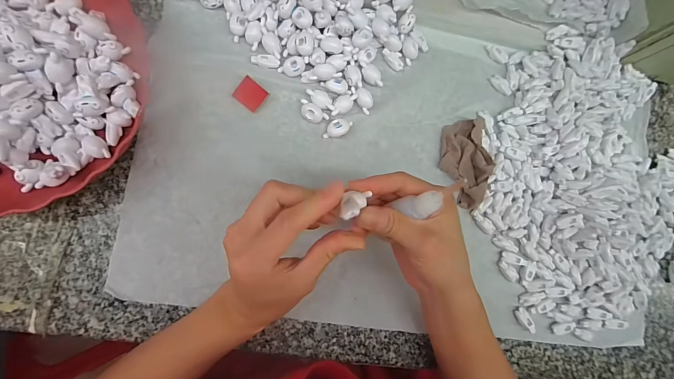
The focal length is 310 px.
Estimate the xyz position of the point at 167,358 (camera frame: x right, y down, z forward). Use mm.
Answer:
(-144, 143, 259)

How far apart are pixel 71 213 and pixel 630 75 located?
0.640m

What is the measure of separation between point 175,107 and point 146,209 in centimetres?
10.9

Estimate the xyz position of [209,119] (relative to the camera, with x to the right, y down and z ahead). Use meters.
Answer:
(-0.134, -0.074, 0.322)

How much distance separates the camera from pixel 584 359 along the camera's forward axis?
1.177 ft

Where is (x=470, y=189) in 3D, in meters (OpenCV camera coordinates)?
(0.145, 0.000, 0.334)

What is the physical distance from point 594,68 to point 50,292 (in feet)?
2.034

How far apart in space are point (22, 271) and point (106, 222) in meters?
0.082

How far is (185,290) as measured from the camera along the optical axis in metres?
0.304

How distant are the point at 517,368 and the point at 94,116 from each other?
51.3 centimetres

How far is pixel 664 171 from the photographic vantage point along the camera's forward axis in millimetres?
381

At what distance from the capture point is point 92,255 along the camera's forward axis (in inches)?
11.60

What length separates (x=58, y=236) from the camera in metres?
0.293

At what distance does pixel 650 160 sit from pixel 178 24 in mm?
577

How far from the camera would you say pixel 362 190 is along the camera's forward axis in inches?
8.98

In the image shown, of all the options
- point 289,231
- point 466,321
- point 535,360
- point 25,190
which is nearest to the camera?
point 289,231

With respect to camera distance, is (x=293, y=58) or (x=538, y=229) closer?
(x=293, y=58)

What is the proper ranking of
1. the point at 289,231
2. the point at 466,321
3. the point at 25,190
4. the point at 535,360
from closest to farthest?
1. the point at 289,231
2. the point at 466,321
3. the point at 25,190
4. the point at 535,360

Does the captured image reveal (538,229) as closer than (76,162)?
No

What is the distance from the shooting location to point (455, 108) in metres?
0.360

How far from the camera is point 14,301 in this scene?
283 millimetres

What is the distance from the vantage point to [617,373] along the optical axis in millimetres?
362

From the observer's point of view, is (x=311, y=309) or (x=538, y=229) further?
(x=538, y=229)
